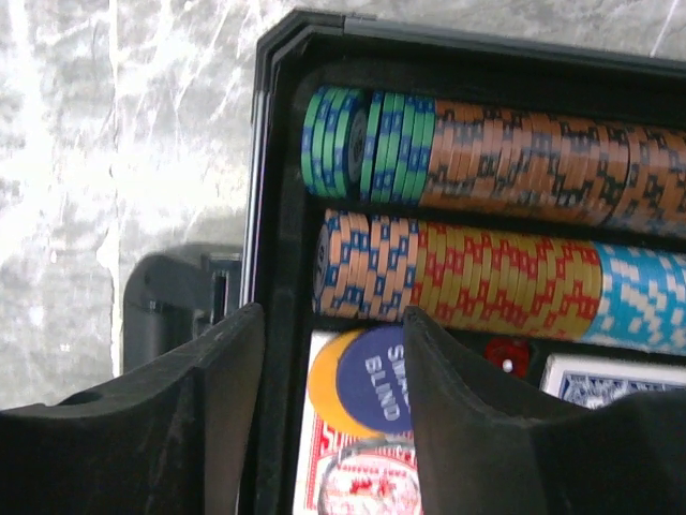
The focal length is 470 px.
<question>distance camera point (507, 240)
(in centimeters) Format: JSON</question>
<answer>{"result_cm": 17.1}</answer>
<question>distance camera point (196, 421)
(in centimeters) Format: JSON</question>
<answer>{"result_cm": 8.4}</answer>
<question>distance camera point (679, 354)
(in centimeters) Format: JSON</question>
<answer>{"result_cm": 17.7}</answer>
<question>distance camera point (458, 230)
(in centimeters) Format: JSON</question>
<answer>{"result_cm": 17.4}</answer>
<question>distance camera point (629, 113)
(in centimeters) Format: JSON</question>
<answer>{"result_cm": 16.2}</answer>
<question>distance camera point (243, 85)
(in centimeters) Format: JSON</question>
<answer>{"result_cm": 19.6}</answer>
